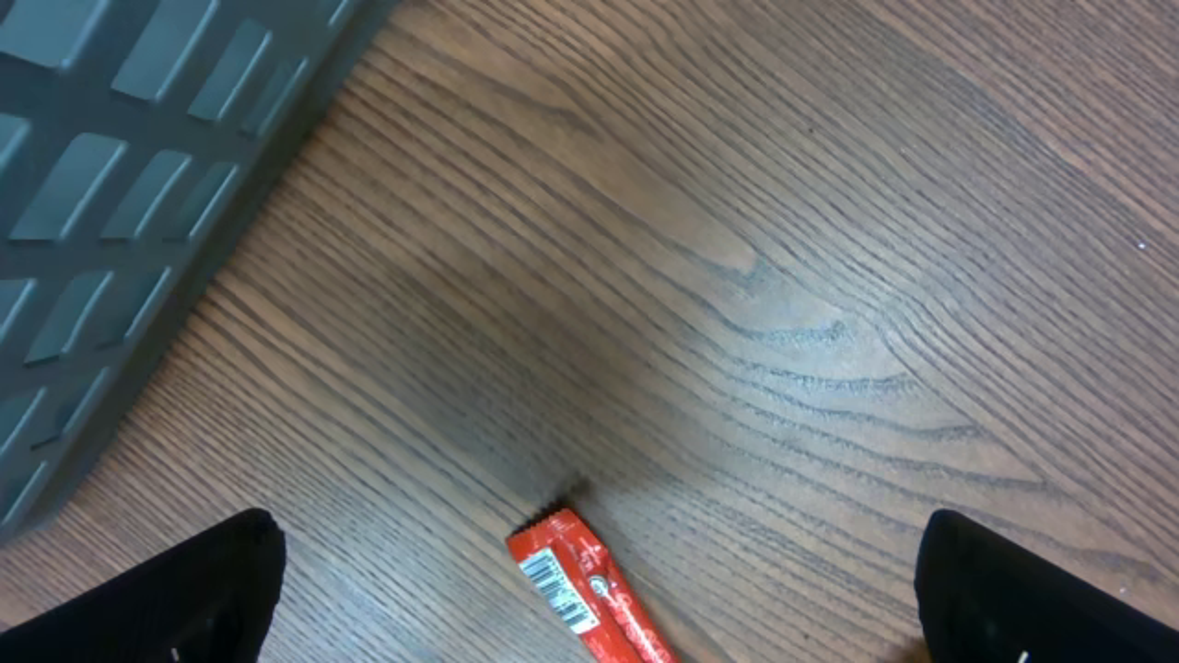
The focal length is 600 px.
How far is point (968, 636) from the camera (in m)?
0.082
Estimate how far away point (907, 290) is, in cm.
21.1
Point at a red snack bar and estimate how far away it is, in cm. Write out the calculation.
Location: (559, 551)
Endpoints: (564, 622), (621, 576)
Size in pixels = sqrt((621 - 564)^2 + (622 - 576)^2) = 73 px
True size: about 2.7 cm
Depth = focal length * true size / size in pixels = 600 * 2.7 / 73 = 22.2 cm
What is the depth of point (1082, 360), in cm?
21.0
